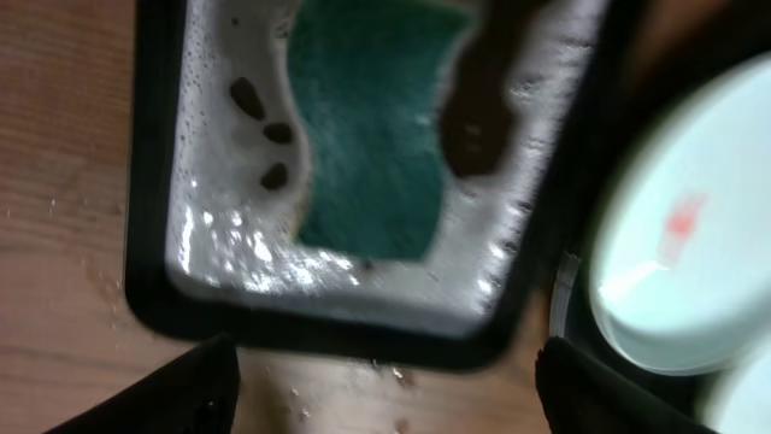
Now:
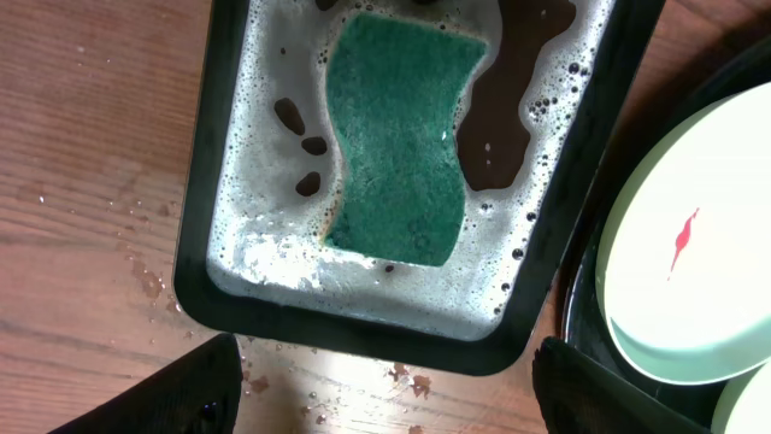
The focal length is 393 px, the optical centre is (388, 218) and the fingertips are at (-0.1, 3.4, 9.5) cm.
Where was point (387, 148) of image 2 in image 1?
[359, 137]
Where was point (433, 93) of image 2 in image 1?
[410, 71]
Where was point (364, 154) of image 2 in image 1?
[333, 144]
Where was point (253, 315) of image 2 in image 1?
[222, 319]
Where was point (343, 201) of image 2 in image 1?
[313, 197]
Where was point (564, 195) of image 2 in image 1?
[561, 183]
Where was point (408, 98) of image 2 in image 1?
[382, 78]
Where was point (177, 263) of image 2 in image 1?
[128, 269]
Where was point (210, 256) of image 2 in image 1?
[169, 257]
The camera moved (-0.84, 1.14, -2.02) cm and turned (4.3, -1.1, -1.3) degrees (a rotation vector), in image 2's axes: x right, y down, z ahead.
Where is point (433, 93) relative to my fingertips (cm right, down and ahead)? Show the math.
Same point in image 1: (410, 71)
Lens distortion: small
Without the rotation = (410, 71) rotated by (-4.3, 1.1, 1.3) degrees = (420, 104)
Shift in x = 420 − 433 = -13 px
Pixels from centre = 420 − 388 = 32 px
Depth = (focal length × move right − pixels from centre × move ahead) / shift = (393 × (-0.84) − 32 × (-2.02)) / (-13) = (-330.12 − (-64.64)) / (-13) = -265.48 / (-13) = 20.4 cm
Right of the camera = (x − centre x) × depth / focal length = (433 − 388) × 20.4 / 393 = 2.3 cm
Down from the camera = (y − centre y) × depth / focal length = (93 − 218) × 20.4 / 393 = -6.5 cm
Offset = (right, down, depth) − fingertips = (2.3, -6.5, 20.4) − (-0.1, 3.4, 9.5) = (2.4, -9.9, 10.9) cm
Between the fingers? no
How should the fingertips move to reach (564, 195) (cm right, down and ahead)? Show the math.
Same point in image 1: (561, 183)
Lens distortion: small
Without the rotation = (561, 183) rotated by (-4.3, 1.1, 1.3) degrees = (570, 216)
Shift in y = 216 − 195 = 21 px
Pixels from centre = 216 − 218 = -2 px
Depth = (focal length × move down − pixels from centre × move ahead) / shift = (393 × 1.14 − (-2) × (-2.02)) / 21 = (448.02 − 4.04) / 21 = 443.98 / 21 = 21.1 cm
Right of the camera = (x − centre x) × depth / focal length = (564 − 388) × 21.1 / 393 = 9.4 cm
Down from the camera = (y − centre y) × depth / focal length = (195 − 218) × 21.1 / 393 = -1.2 cm
Offset = (right, down, depth) − fingertips = (9.4, -1.2, 21.1) − (-0.1, 3.4, 9.5) = (9.5, -4.6, 11.6) cm
Between the fingers? no
